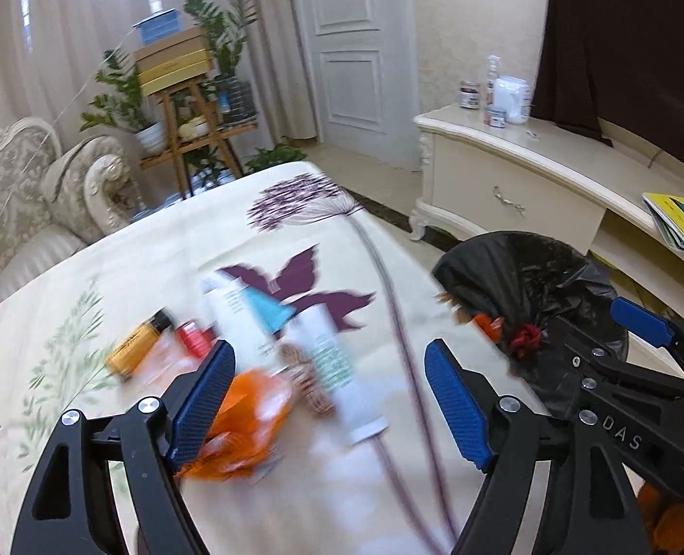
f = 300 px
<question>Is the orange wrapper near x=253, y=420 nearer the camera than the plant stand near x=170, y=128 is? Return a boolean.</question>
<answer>true</answer>
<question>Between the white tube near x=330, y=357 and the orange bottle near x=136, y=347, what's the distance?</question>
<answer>Straight line: 15.3 cm.</answer>
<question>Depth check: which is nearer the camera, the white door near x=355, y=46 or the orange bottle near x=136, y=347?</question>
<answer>The orange bottle is nearer.</answer>
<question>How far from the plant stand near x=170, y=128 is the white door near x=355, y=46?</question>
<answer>It's about 114.1 cm.</answer>
